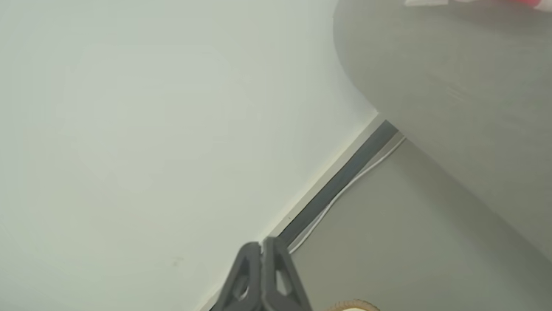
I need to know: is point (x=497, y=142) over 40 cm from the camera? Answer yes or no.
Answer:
No.
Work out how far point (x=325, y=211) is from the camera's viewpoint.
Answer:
Somewhere near 90.3 cm.
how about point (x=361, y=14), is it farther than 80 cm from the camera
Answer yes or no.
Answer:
No.
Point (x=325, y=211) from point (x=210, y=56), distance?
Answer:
It comes to 44.9 cm.
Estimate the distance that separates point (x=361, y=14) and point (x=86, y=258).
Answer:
Estimated: 78.7 cm.
